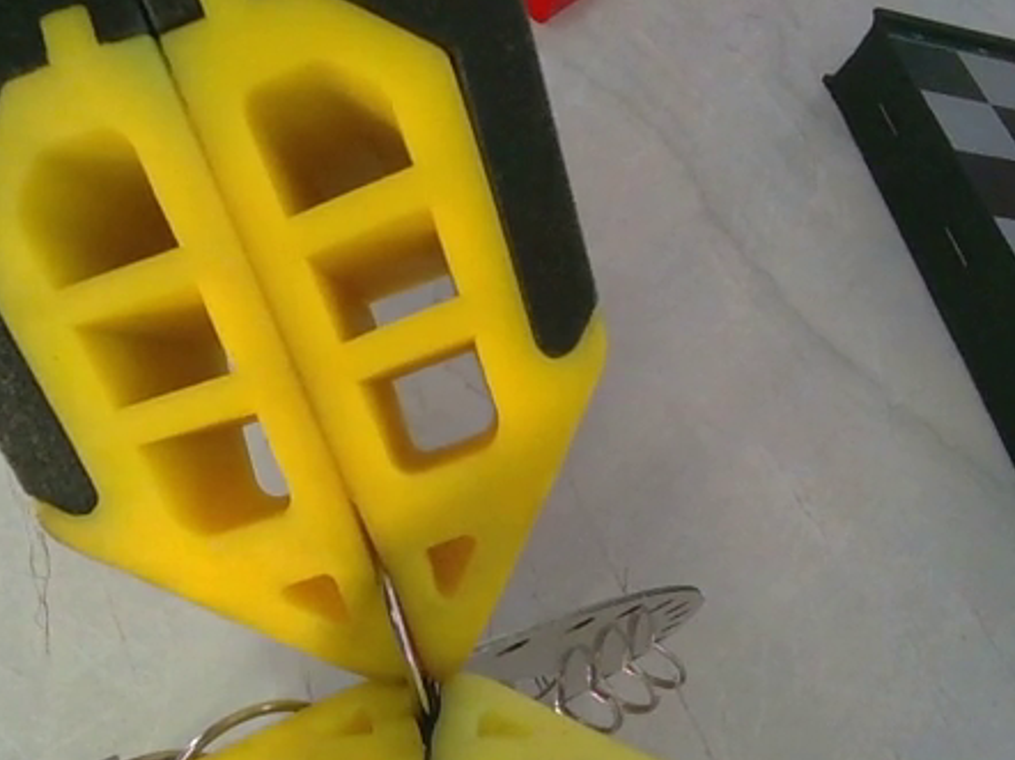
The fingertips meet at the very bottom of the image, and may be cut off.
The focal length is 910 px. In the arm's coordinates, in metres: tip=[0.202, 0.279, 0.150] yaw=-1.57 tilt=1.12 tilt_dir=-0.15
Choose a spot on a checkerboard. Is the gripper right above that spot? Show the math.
Checkerboard: pixel (1011, 154)
Where the gripper would land: (426, 729)
Error right in the picture ≈ 0.297 m
Error up in the picture ≈ 0.288 m
Picture right, in the arm's axes = (cos(yaw), sin(yaw)) = (cos(-1.57), sin(-1.57)) = (0.001, -1.000)
Picture up, in the arm's axes = (-sin(yaw), cos(yaw)) = (1.000, 0.001)
Move = error right · picture right + error up · picture up = 0.297 · (0.001, -1.000) + 0.288 · (1.000, 0.001) = (0.288, -0.297) m
Goal = tip + move = (0.202, 0.279) + (0.288, -0.297) = (0.490, -0.018) m
Distance to move = √(0.288² + (-0.297)²) = 0.414 m
Lined up (within 0.02 m)? 0.414 ≥ 0.02, so no
